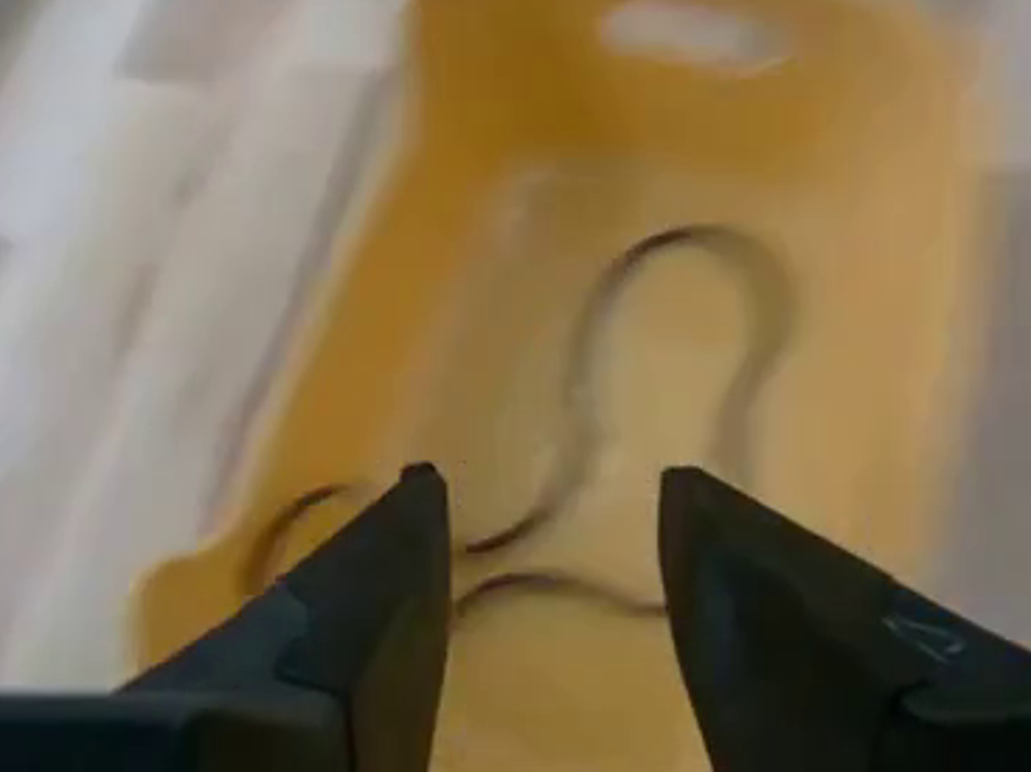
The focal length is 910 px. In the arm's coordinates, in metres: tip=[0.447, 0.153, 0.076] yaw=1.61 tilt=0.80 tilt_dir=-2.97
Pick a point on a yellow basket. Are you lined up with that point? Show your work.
Yellow basket: pixel (495, 197)
Going straight down, the gripper lands at: (583, 605)
Offset right in the image ≈ -0.014 m
Offset up in the image ≈ 0.090 m
Image right, in the arm's axes = (cos(yaw), sin(yaw)) = (cos(1.61), sin(1.61)) = (-0.039, 0.999)
Image up, in the arm's axes = (-sin(yaw), cos(yaw)) = (-0.999, -0.039)
Move = offset right * image right + offset up * image up = -0.014 * (-0.039, 0.999) + 0.090 * (-0.999, -0.039) = (-0.089, -0.017) m
Target = tip + move = (0.447, 0.153) + (-0.089, -0.017) = (0.358, 0.136) m
Distance to move = sqrt((-0.089)^2 + (-0.017)^2) = 0.091 m
Lined up (within 0.02 m)? 0.091 >= 0.02, so no
